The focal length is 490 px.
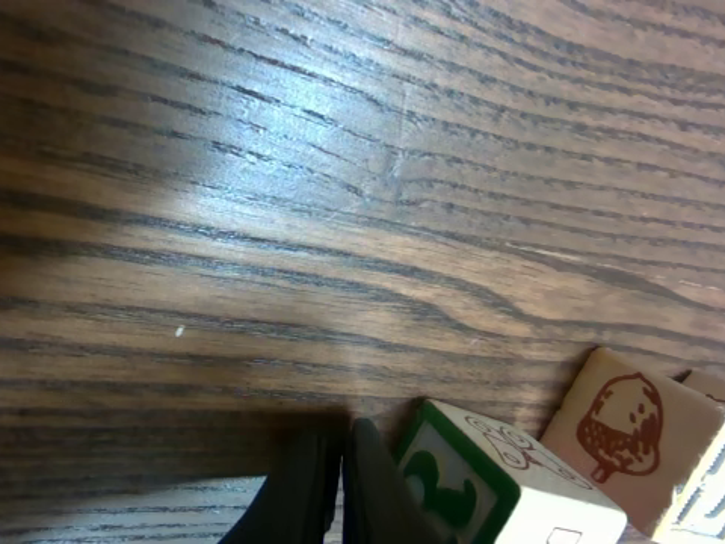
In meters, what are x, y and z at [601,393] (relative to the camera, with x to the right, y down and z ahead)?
(0.055, 0.028, 0.117)

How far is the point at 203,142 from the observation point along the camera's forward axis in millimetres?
72

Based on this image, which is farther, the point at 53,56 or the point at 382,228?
the point at 382,228

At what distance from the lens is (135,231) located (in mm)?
71

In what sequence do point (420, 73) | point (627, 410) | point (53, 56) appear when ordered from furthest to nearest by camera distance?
point (627, 410) → point (420, 73) → point (53, 56)

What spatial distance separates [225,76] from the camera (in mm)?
70

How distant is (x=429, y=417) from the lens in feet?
0.329

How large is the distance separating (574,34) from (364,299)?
63 mm

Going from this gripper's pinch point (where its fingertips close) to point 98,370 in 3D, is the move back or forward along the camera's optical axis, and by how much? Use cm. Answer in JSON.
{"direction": "back", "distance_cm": 2.0}

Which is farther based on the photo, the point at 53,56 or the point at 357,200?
the point at 357,200

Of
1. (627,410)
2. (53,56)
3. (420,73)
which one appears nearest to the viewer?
(53,56)

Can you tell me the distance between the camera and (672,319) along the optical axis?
0.133 meters

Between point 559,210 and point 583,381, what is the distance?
0.044 meters

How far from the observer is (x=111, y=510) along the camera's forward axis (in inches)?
3.24

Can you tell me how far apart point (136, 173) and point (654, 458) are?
0.365 ft

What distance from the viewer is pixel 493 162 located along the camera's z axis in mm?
94

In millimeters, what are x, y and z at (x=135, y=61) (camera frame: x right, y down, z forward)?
(-31, -29, 65)

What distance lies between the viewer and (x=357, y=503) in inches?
2.60

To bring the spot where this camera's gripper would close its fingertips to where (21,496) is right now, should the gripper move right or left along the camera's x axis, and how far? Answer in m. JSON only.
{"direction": "left", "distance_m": 0.046}

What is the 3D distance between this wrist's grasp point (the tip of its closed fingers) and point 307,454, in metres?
0.018

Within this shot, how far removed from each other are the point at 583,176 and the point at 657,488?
6.4 centimetres

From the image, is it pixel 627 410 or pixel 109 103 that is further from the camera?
pixel 627 410

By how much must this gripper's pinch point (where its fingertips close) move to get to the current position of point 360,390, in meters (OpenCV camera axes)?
(0.009, -0.011, 0.003)

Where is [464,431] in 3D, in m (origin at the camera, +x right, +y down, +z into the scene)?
(0.019, 0.030, 0.093)

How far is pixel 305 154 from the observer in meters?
0.079

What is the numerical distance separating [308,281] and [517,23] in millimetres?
58
